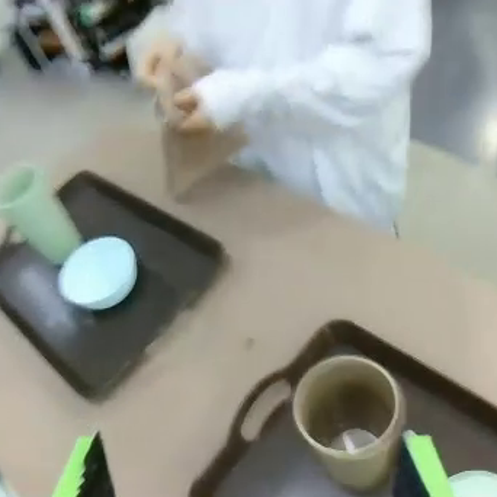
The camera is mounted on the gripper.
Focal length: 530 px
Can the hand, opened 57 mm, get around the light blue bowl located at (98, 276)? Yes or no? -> no
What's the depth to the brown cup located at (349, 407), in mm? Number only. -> 538
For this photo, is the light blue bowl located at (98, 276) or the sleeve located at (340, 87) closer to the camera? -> sleeve
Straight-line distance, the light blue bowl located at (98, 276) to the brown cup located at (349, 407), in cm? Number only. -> 43.1
